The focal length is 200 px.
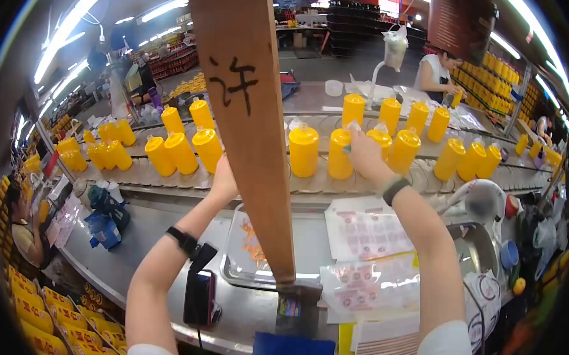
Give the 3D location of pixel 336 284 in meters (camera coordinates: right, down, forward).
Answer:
(0.128, 0.262, 0.423)

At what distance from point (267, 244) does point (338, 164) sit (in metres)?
0.45

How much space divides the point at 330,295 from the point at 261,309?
17.3 cm

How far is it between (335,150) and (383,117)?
33.2 cm

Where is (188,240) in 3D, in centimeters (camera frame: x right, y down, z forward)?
(-16.8, 11.2, 30.6)

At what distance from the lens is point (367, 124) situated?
875 mm

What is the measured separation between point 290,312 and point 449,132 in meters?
1.22

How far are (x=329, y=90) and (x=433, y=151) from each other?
2.453 ft

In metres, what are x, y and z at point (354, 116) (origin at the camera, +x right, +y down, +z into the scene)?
(0.282, -0.245, 0.730)

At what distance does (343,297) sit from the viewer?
1.310 ft

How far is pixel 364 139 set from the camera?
474 millimetres

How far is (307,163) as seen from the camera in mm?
627

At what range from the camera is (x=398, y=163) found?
58.8 cm

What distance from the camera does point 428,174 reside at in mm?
644

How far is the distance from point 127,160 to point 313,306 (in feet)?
3.43

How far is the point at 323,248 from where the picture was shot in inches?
19.24

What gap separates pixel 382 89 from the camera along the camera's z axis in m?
1.23

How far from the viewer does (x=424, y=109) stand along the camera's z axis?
0.68m
